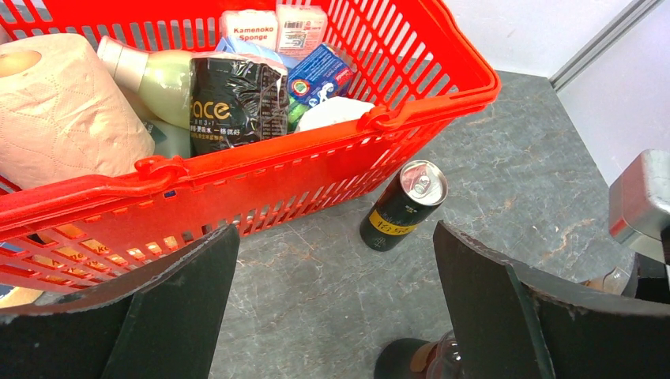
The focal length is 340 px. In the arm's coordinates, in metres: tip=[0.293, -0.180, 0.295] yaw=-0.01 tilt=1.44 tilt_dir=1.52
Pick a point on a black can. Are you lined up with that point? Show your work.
Black can: pixel (415, 193)
Where the gripper would land if it went straight down: (269, 335)
Error right in the image ≈ 0.119 m
Error up in the image ≈ 0.116 m
Image right, in the arm's axes = (cos(yaw), sin(yaw)) = (cos(-0.01), sin(-0.01)) = (1.000, -0.010)
Image up, in the arm's axes = (-sin(yaw), cos(yaw)) = (0.010, 1.000)
Move = error right × image right + error up × image up = 0.119 × (1.000, -0.010) + 0.116 × (0.010, 1.000) = (0.120, 0.115) m
Target = tip + move = (0.293, -0.180) + (0.120, 0.115) = (0.413, -0.065) m
Distance to move = √(0.120² + 0.115²) = 0.166 m
Lined up (within 0.02 m)? 0.166 ≥ 0.02, so no
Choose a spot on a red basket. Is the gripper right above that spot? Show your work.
Red basket: pixel (110, 223)
Where the gripper would land if it went straight down: (269, 335)
Error right in the image ≈ -0.126 m
Error up in the image ≈ 0.038 m
Image right, in the arm's axes = (cos(yaw), sin(yaw)) = (cos(-0.01), sin(-0.01)) = (1.000, -0.010)
Image up, in the arm's axes = (-sin(yaw), cos(yaw)) = (0.010, 1.000)
Move = error right × image right + error up × image up = -0.126 × (1.000, -0.010) + 0.038 × (0.010, 1.000) = (-0.126, 0.039) m
Target = tip + move = (0.293, -0.180) + (-0.126, 0.039) = (0.167, -0.141) m
Distance to move = √((-0.126)² + 0.039²) = 0.132 m
Lined up (within 0.02 m)? 0.132 ≥ 0.02, so no
